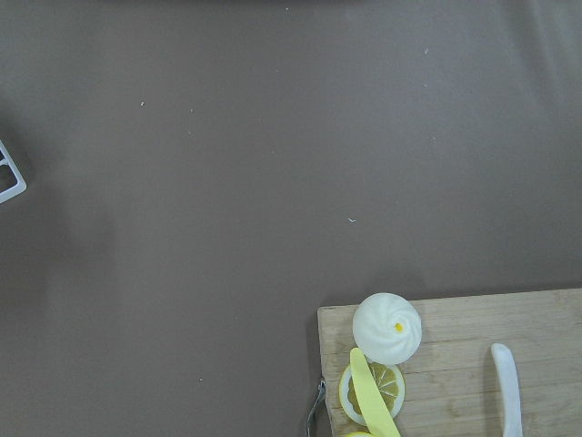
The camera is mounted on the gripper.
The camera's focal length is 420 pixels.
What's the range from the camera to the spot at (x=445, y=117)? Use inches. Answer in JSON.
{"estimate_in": 18.0}
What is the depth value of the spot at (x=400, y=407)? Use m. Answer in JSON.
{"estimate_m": 0.363}
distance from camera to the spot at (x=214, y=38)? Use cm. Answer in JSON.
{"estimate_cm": 43.5}
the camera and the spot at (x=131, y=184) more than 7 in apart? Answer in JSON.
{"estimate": true}
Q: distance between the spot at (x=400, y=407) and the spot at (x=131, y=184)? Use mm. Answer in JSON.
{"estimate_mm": 310}
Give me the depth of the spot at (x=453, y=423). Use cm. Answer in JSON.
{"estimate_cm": 37.1}
